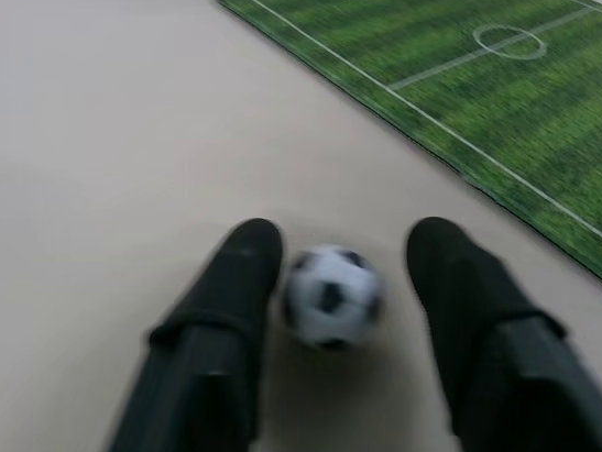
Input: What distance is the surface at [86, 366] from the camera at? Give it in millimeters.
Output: 93 mm
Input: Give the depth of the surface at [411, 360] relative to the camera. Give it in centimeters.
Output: 9.2 cm
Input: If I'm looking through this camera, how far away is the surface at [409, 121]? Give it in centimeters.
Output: 15.6 cm
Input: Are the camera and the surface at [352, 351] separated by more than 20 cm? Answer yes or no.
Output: no
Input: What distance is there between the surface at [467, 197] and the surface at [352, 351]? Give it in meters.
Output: 0.065 m
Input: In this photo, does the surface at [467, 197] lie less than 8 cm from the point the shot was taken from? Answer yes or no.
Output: no
